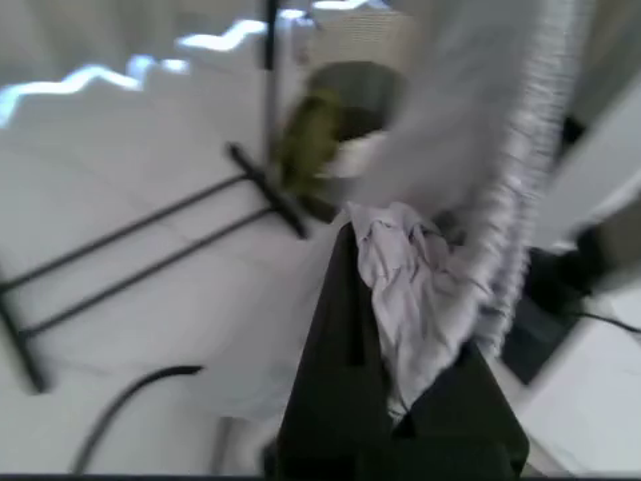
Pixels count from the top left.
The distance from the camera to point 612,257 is 52.5 centimetres.
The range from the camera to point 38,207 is 119.3 centimetres.
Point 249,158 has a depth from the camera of 138.2 centimetres.
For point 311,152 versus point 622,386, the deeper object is point 622,386.
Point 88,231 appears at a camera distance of 117.4 centimetres.
